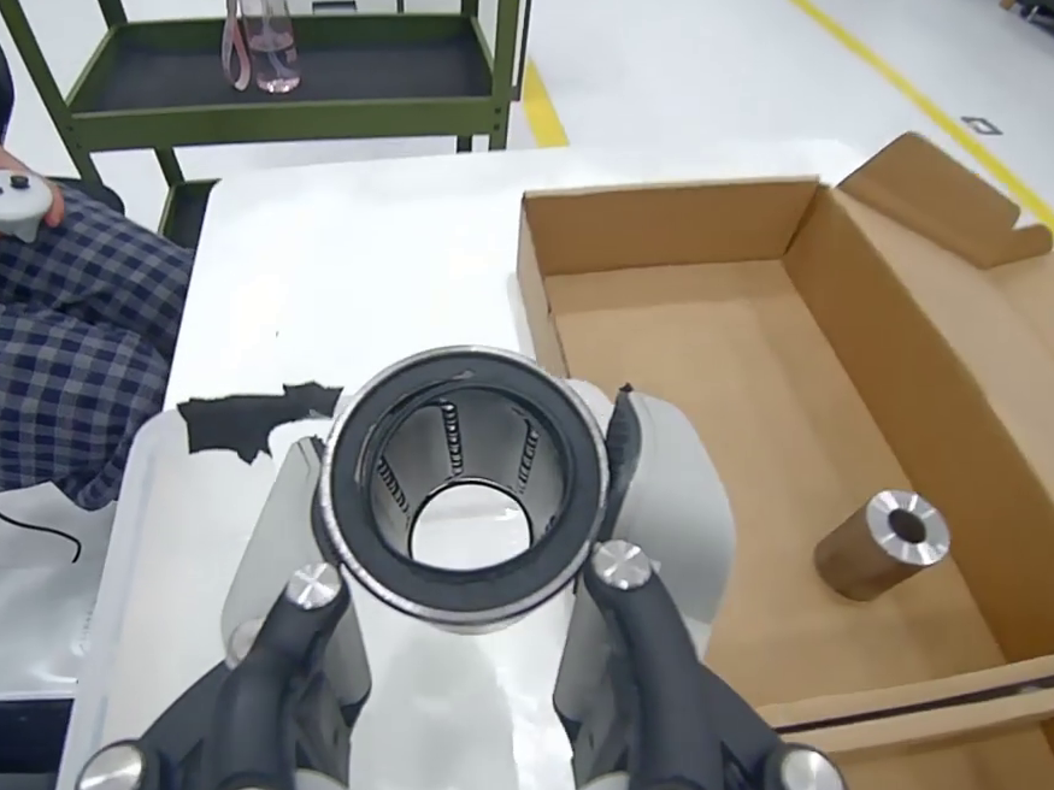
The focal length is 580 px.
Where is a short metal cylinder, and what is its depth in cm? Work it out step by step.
Position in the image: (881, 546)
Opposite edges: (821, 576), (938, 511)
Apparent size = sqrt((938 - 821)^2 + (576 - 511)^2) = 134 px
Actual size ≈ 6.3 cm
Depth = focal length * actual size / apparent size = 580 * 6.3 / 134 = 27.3 cm
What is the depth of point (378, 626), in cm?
28.9
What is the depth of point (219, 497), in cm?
32.0
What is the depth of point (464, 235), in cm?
45.6
